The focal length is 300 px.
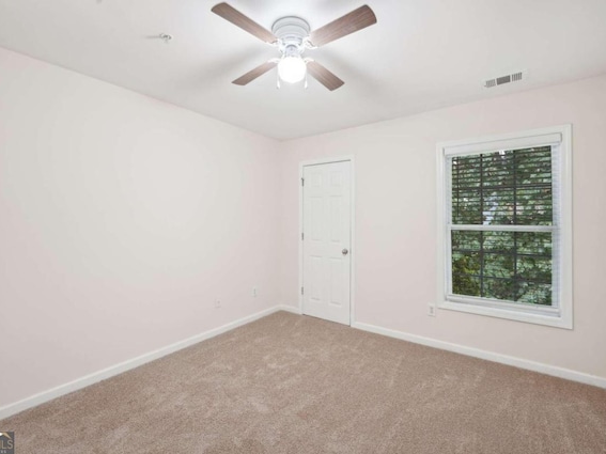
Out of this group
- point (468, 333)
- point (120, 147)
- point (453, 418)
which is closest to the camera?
point (453, 418)

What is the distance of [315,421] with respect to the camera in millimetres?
2076

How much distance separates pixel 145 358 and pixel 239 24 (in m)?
2.88

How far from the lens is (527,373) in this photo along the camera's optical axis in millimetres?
2789

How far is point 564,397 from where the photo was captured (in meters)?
2.41

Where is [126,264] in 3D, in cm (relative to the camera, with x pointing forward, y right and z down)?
(274, -163, 35)

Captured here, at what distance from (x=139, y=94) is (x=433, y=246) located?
3.32 m

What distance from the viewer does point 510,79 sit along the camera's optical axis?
2605mm

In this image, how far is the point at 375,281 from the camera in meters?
3.75

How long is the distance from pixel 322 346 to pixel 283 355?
47 cm

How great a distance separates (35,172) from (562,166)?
14.0ft

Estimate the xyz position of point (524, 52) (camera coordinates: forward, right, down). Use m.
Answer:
(2.22, 1.55, -1.23)

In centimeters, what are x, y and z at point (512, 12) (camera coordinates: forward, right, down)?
(180, 119, -122)

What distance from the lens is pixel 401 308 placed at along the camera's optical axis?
140 inches

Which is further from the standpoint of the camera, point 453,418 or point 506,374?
point 506,374

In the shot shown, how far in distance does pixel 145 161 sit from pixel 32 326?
1607mm

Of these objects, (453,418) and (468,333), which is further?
(468,333)

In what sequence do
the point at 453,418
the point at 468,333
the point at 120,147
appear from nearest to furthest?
the point at 453,418
the point at 120,147
the point at 468,333

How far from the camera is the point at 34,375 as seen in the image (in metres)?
2.15

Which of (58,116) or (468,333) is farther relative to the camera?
(468,333)

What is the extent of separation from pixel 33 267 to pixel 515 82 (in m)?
4.12

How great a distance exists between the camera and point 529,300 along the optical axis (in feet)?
10.0

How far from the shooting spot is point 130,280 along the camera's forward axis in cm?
277
